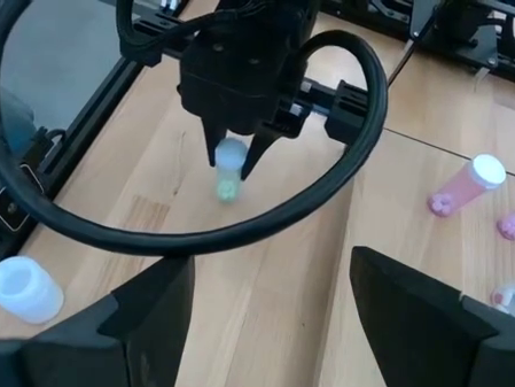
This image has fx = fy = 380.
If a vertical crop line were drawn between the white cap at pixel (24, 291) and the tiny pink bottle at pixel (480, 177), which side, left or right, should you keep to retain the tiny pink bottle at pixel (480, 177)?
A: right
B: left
A
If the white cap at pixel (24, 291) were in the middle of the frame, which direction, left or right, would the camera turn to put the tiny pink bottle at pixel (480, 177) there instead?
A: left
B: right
B
